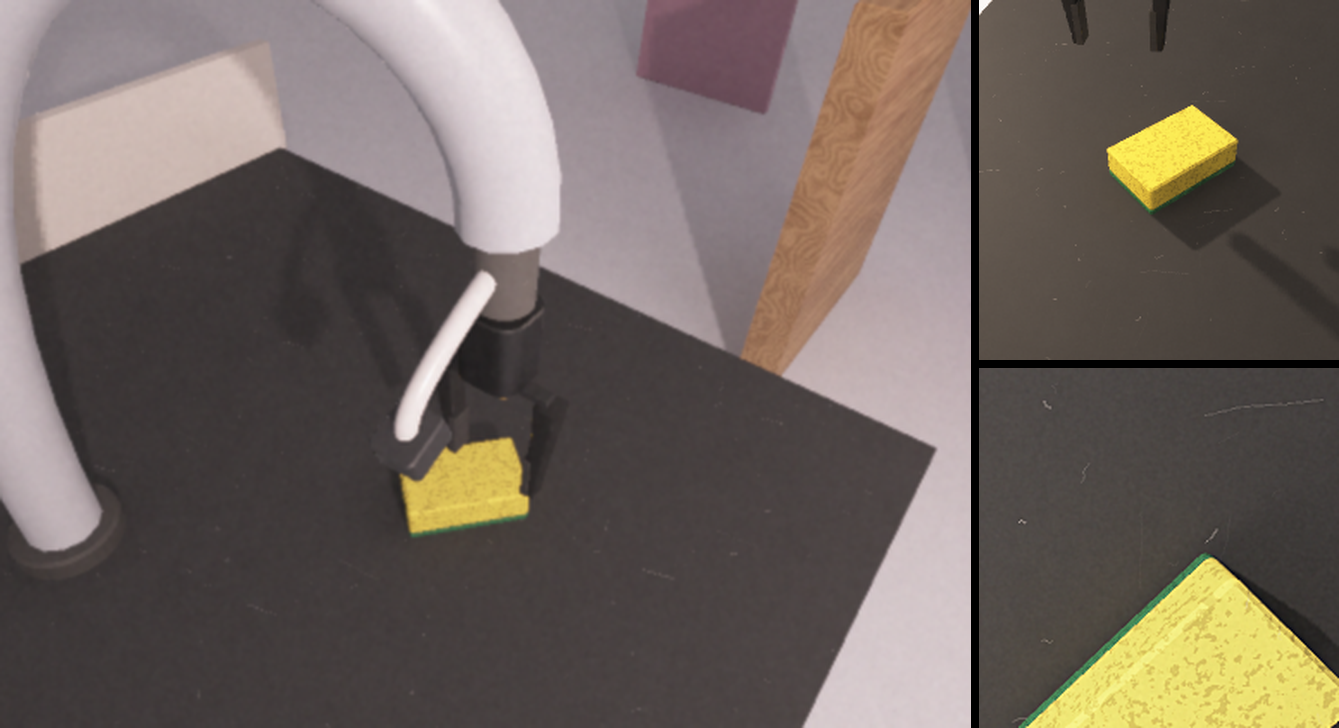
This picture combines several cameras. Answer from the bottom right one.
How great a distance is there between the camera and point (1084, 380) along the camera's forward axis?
204 millimetres

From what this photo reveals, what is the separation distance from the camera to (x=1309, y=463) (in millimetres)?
228

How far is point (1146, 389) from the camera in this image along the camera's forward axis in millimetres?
210

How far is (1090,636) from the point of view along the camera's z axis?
0.228 meters

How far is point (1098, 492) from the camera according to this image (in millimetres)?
215

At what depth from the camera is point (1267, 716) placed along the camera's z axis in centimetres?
21.3

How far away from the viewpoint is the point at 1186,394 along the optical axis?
8.38 inches

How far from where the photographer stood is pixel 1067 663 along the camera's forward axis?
0.753ft
